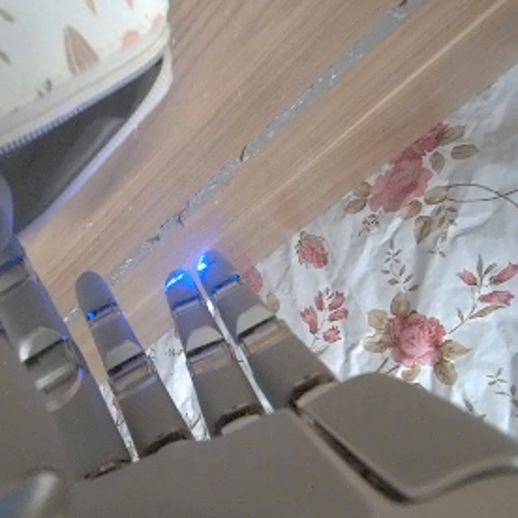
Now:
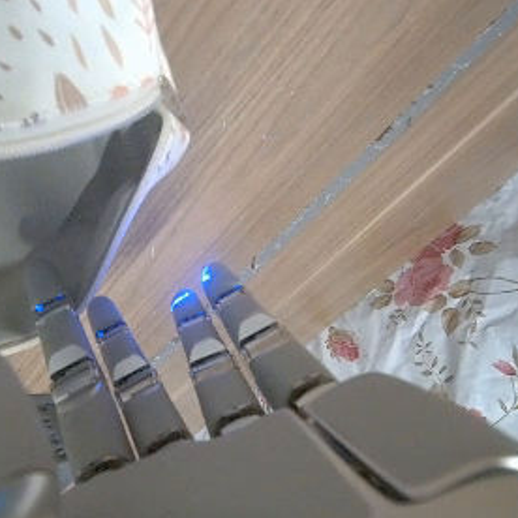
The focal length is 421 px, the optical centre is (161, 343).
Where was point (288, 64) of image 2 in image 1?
out of view
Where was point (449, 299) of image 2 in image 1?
[424, 206]
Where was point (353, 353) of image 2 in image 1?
[322, 260]
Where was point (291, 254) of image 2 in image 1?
[282, 145]
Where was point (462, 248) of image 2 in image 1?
[444, 151]
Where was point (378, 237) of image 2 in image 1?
[368, 132]
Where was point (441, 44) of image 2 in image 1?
out of view
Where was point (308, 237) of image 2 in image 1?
[303, 126]
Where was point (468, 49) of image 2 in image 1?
out of view
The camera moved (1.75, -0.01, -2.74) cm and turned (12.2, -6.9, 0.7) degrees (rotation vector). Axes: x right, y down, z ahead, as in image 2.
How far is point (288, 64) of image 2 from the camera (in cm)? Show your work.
Same point in image 1: out of view, so can't triangulate
Estimated depth: about 18.9 cm
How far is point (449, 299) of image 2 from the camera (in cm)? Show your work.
Same point in image 1: (424, 206)
Lens distortion: small, but non-square pixels can throw off triangulation
Estimated depth: about 44.3 cm
